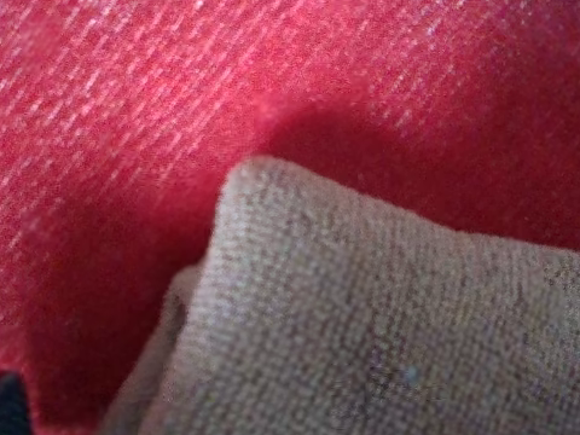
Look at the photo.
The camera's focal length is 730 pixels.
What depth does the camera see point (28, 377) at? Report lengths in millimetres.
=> ~134mm
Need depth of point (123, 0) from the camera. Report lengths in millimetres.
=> ~116mm
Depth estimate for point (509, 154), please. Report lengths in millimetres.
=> ~128mm
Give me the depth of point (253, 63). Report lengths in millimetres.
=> ~120mm
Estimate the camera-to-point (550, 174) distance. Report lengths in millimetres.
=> ~130mm
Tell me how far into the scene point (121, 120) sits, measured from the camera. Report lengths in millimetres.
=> ~121mm
